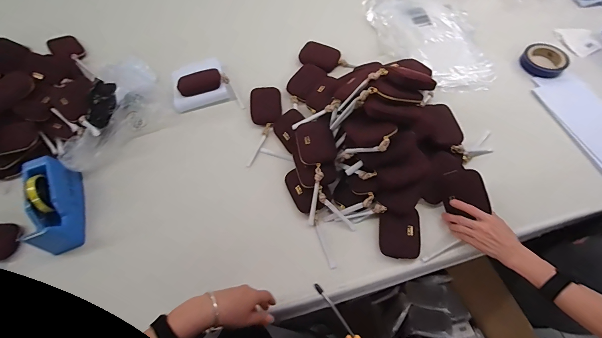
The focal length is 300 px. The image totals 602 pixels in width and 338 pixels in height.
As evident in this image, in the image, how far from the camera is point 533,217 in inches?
26.27

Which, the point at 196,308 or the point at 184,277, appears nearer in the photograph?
the point at 196,308

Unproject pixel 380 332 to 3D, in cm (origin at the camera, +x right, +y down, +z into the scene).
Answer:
(24.8, 51.1, 93.8)

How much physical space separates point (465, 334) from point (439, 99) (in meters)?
0.770

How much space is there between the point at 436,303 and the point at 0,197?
127.5 centimetres

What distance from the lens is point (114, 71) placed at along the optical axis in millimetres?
829

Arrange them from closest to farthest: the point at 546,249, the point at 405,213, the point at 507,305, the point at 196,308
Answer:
the point at 196,308 < the point at 405,213 < the point at 546,249 < the point at 507,305

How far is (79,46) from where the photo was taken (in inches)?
38.86

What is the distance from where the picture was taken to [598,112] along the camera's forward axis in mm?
777

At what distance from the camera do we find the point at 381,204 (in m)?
0.652

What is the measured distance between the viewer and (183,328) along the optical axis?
0.439m

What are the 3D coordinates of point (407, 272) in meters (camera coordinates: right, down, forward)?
(0.225, 0.217, 0.634)

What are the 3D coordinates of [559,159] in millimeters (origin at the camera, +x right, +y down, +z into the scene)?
(626, -24, 729)

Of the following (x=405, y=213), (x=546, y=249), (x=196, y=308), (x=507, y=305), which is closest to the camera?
(x=196, y=308)

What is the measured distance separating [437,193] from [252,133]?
0.473 meters

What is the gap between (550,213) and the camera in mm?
669

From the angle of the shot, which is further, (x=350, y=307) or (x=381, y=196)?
(x=350, y=307)

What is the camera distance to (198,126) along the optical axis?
32.56 inches

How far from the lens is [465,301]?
1037 millimetres

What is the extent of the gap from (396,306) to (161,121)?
3.167ft

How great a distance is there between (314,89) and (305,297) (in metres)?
0.510

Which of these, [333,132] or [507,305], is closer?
[333,132]

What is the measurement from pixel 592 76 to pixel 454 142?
1.731 ft
